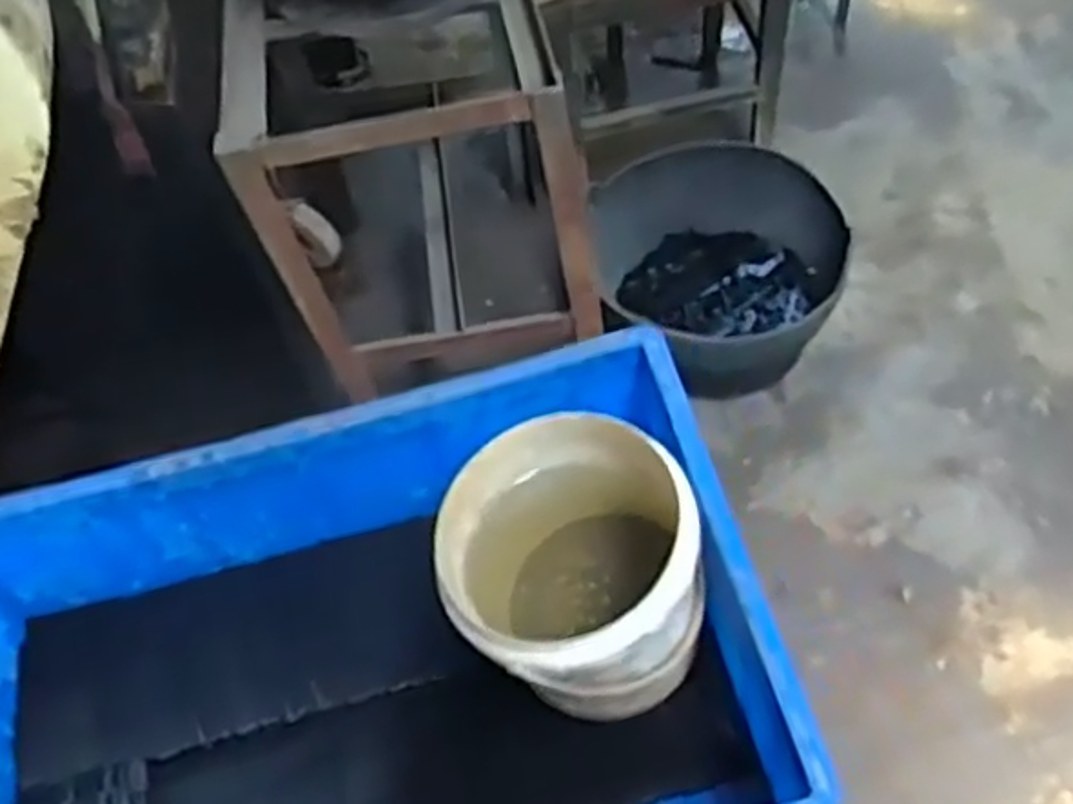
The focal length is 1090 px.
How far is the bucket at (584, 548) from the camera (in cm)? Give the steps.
Edges: (574, 412), (574, 719)
Physical size ≈ 19.6 cm
Size in the image = 719 − 412 = 307 px
Distance = focal length × physical size ÷ size in the image = 1090 × 19.6 ÷ 307 = 69.6 cm
